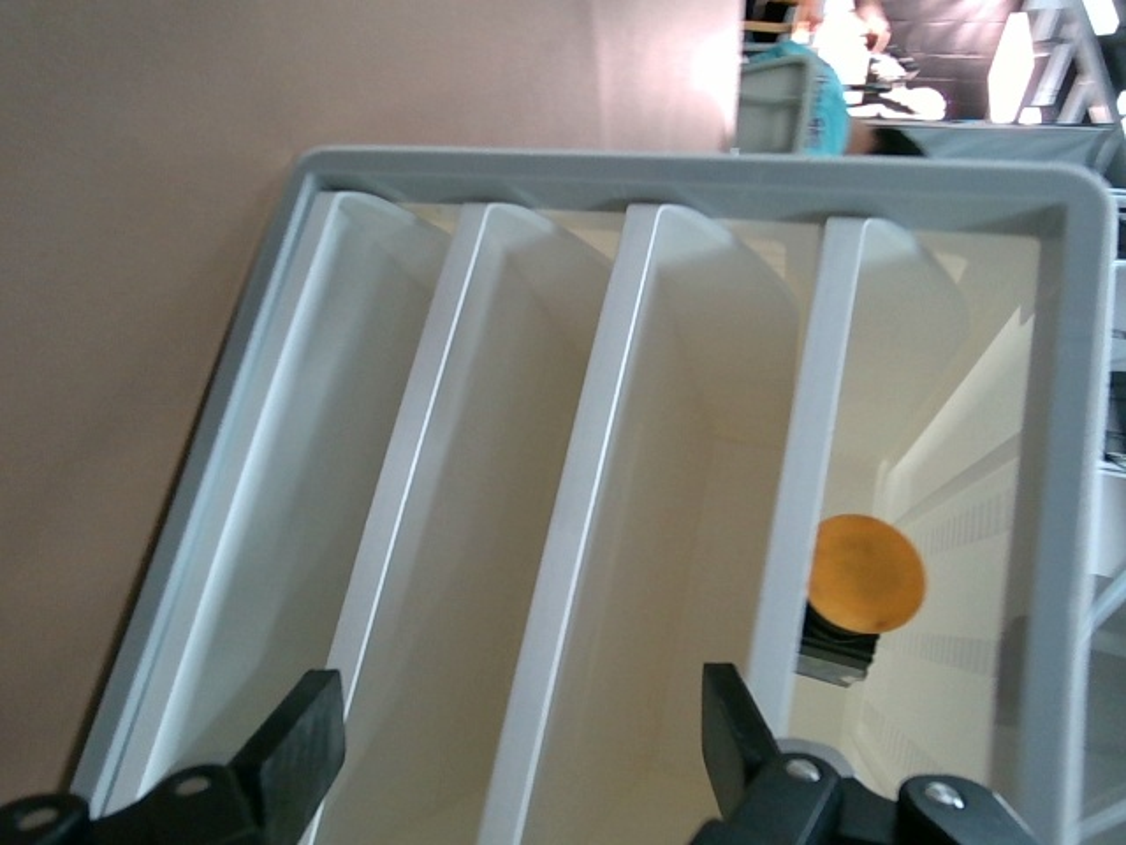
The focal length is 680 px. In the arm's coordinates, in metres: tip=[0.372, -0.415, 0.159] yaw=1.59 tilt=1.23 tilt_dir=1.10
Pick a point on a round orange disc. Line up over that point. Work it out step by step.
Round orange disc: at (864, 573)
Where the gripper would land: (52, 533)
Error right in the picture: about 0.085 m
Error up in the picture: about -0.014 m
Picture right, in the arm's axes = (cos(yaw), sin(yaw)) = (cos(1.59), sin(1.59)) = (-0.019, 1.000)
Picture up, in the arm's axes = (-sin(yaw), cos(yaw)) = (-1.000, -0.019)
Move = error right * picture right + error up * picture up = 0.085 * (-0.019, 1.000) + (-0.014) * (-1.000, -0.019) = (0.012, 0.085) m
Goal = tip + move = (0.372, -0.415) + (0.012, 0.085) = (0.384, -0.330) m
Distance to move = sqrt(0.012^2 + 0.085^2) = 0.086 m
Already lined up (within 0.02 m)? 0.086 >= 0.02, so no
